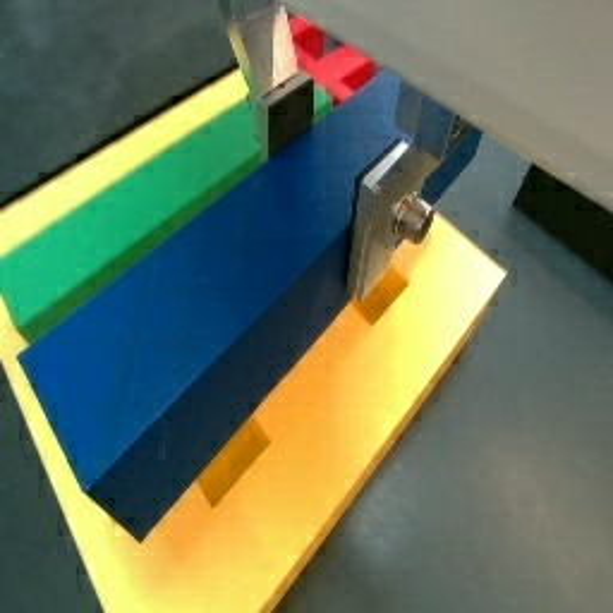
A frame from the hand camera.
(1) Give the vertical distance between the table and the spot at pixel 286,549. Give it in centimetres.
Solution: It's 5.3 cm up.
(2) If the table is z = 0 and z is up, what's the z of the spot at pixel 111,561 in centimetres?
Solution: Its height is 5.3 cm.
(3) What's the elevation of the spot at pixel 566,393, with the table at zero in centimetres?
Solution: Its height is 0.0 cm.
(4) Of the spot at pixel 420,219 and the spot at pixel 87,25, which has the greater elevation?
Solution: The spot at pixel 420,219 is higher.
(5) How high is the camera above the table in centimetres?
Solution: The camera is at 21.5 cm.
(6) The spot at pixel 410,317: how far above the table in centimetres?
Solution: Its height is 5.3 cm.
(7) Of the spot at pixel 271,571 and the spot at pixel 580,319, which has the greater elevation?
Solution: It's the spot at pixel 271,571.
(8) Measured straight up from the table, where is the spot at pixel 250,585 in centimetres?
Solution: It's 5.3 cm up.
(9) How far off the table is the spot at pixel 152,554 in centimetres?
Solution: It's 5.3 cm up.
